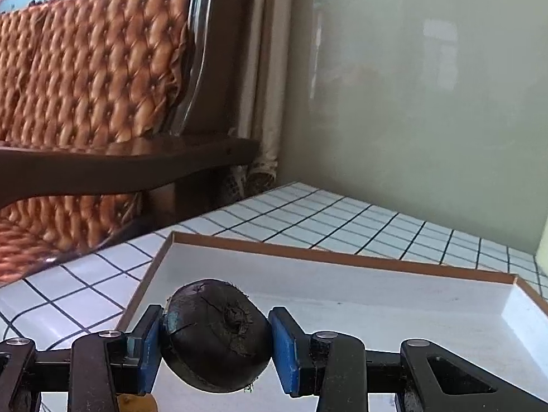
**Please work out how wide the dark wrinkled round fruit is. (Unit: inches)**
Approx. 1.5 in.

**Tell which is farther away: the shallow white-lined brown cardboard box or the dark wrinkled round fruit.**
The shallow white-lined brown cardboard box.

